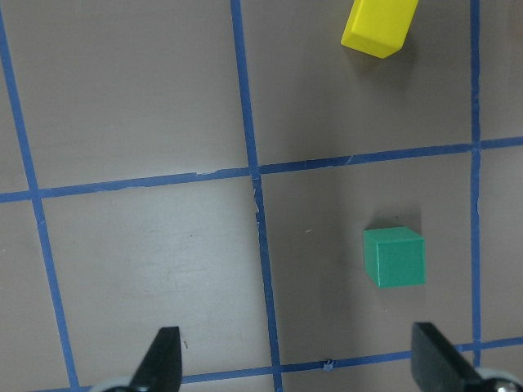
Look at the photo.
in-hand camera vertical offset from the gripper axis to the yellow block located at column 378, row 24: up by 19.3 cm
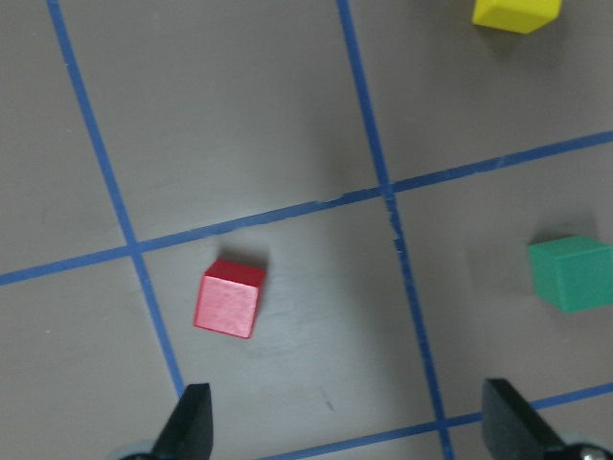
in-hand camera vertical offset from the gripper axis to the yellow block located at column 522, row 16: up by 20.0 cm
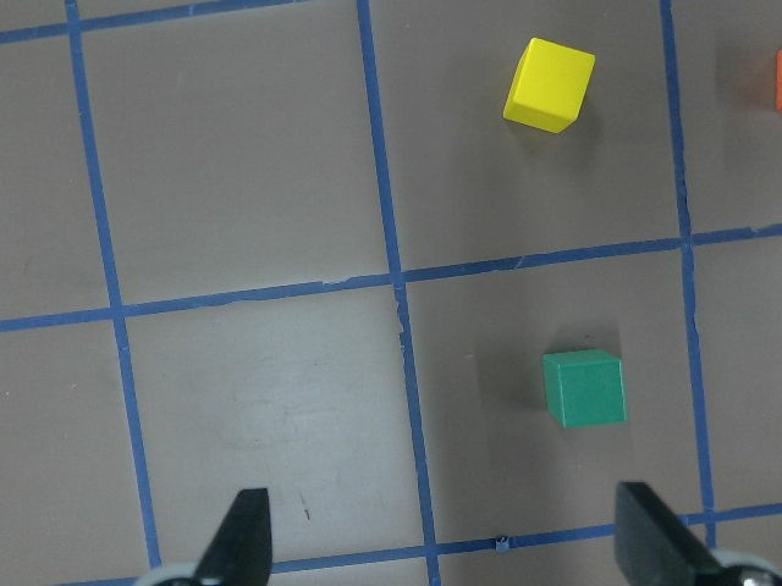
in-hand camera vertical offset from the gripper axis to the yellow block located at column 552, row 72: up by 19.1 cm
